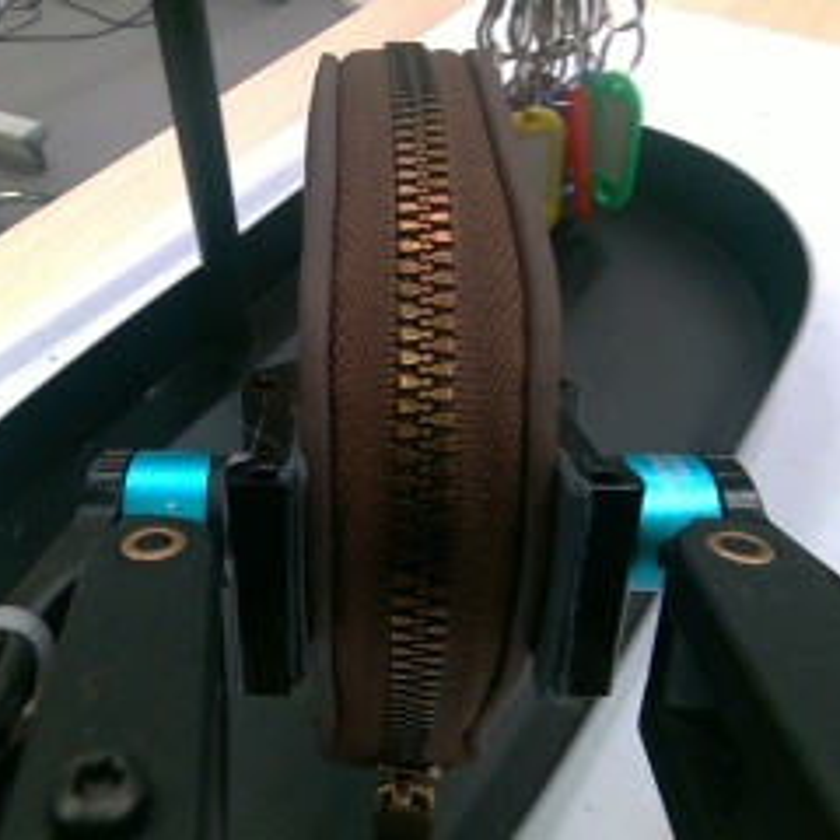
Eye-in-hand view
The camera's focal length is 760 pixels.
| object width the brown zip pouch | 1.1 in |
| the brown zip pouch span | 3.7 in |
